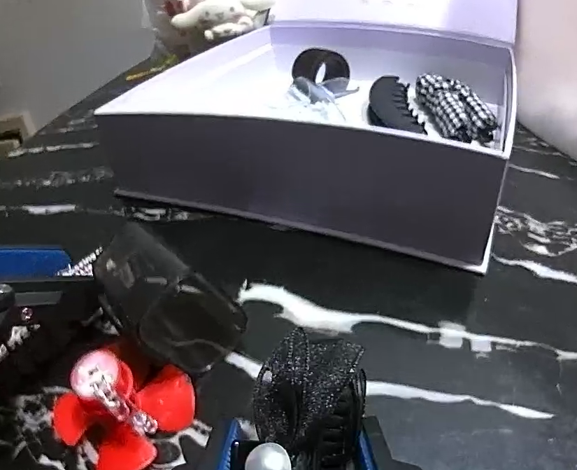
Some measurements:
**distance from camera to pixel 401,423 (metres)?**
0.128m.

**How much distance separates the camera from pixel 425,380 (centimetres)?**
Roughly 14.0cm from the viewpoint.

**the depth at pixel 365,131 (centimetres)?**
16.8cm.

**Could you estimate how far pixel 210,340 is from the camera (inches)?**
Roughly 5.7in.

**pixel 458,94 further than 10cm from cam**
Yes.

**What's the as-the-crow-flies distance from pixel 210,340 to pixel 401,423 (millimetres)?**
I get 71mm.

